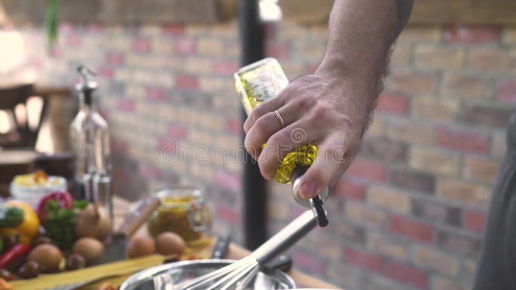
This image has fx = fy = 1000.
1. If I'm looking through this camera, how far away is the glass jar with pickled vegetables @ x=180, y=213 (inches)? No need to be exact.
Approx. 63 inches
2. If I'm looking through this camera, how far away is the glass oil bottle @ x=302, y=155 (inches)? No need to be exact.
Approx. 46 inches
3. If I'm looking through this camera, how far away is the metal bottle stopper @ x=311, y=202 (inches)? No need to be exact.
Approx. 44 inches
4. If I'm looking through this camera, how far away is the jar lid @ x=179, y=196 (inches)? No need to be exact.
Approx. 65 inches
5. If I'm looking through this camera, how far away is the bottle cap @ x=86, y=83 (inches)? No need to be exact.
Approx. 66 inches
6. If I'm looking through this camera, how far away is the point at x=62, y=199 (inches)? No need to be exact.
Approx. 63 inches
